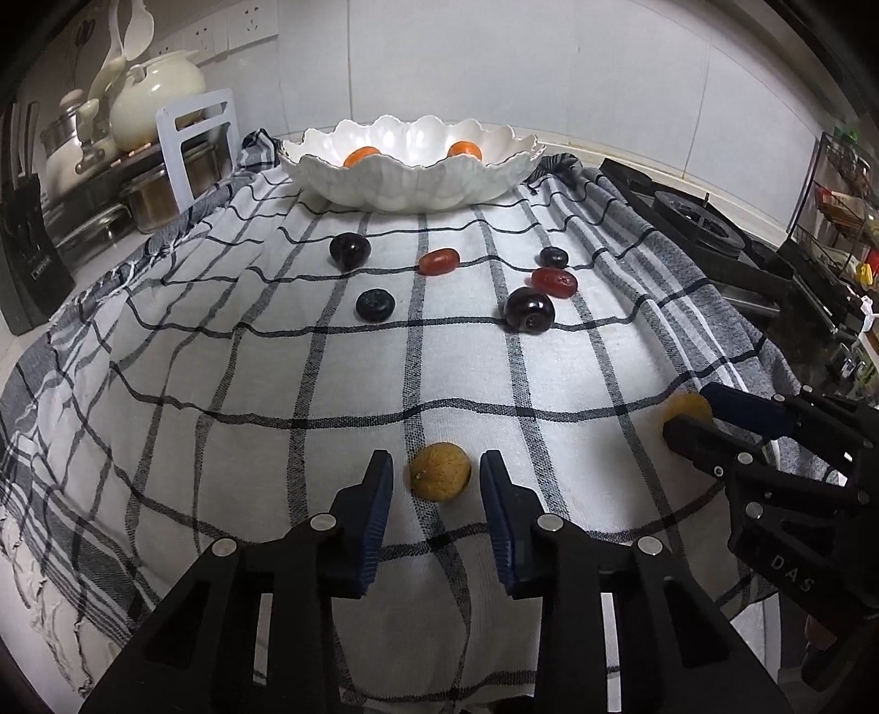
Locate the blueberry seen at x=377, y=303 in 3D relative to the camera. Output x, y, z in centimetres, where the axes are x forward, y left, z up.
18.7, 3.3, 4.0
